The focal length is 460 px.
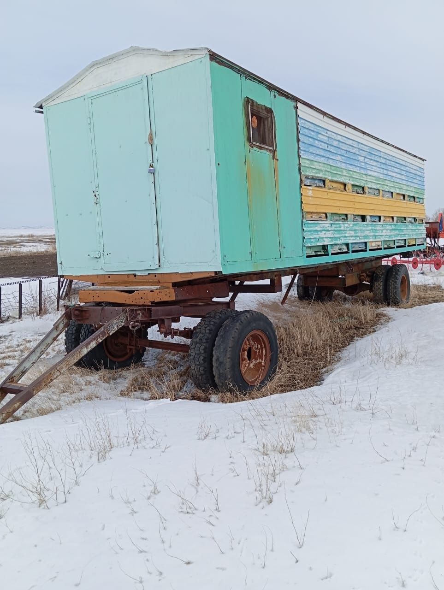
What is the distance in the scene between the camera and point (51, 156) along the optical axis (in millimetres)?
5590

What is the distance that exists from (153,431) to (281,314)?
21.1 ft

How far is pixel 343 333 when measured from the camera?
7.56 metres

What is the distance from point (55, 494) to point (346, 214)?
6.13 meters

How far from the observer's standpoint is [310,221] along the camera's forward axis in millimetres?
6309

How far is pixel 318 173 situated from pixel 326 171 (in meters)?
0.36

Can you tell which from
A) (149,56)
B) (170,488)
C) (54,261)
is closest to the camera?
(170,488)

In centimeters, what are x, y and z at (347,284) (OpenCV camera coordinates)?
(254, -22, 937)

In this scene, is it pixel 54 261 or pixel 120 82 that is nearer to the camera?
pixel 120 82

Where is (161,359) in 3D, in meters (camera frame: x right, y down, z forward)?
(-0.87, 0.94, 6.72)

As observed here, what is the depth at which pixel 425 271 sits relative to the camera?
707 inches

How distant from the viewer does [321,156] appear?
6.74 meters

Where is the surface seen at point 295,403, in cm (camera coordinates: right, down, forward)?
(62, 91, 393)

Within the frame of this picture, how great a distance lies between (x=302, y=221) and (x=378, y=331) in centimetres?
228

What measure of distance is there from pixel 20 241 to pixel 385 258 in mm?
54866

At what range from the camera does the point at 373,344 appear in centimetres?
606

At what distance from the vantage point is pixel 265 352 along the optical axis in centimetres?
544

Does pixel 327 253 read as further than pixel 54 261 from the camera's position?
No

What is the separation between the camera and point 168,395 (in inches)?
198

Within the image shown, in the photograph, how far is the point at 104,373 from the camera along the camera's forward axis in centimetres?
596

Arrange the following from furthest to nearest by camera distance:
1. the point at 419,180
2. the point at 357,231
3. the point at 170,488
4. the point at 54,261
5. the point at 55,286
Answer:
the point at 54,261 > the point at 55,286 > the point at 419,180 > the point at 357,231 > the point at 170,488

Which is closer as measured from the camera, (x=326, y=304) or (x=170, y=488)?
(x=170, y=488)

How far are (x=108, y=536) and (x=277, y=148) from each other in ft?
15.2
